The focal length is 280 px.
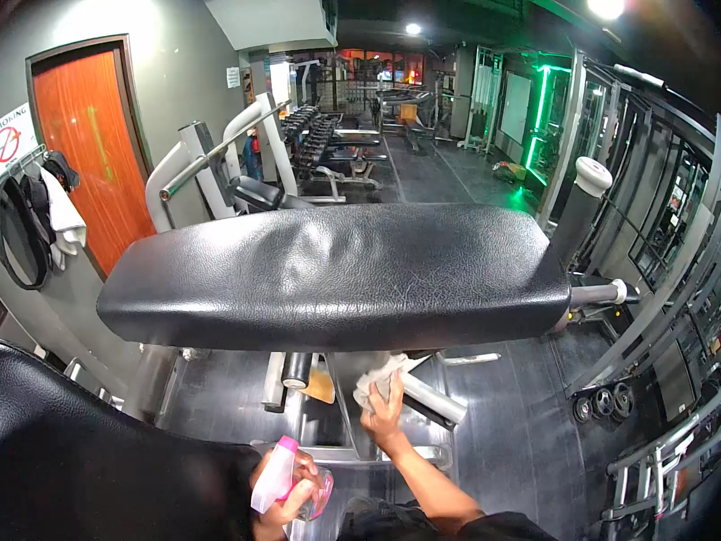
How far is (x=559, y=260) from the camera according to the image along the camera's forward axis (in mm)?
231

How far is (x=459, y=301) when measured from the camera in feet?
0.70

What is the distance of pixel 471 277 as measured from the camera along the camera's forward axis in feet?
0.74

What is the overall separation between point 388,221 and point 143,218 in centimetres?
162.1

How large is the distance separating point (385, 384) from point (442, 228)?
0.26 meters

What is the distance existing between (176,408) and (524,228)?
1897 mm

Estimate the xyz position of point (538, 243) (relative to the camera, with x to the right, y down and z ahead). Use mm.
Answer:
(190, -31, 249)

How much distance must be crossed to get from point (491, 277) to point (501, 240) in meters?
0.05

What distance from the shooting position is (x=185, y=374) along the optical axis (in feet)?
4.93

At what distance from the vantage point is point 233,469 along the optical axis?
223mm

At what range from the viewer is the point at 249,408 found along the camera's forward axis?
1383 millimetres

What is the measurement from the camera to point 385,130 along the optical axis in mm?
5164

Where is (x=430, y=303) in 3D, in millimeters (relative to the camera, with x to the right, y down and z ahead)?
(56, 25, 215)

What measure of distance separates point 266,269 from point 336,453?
1.11 meters

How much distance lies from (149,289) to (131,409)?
5.74 inches

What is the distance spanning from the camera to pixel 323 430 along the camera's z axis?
1.40 meters

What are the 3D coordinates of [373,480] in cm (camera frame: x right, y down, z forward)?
(8.9, 99.9, 104.7)

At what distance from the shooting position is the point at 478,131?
475.4 centimetres
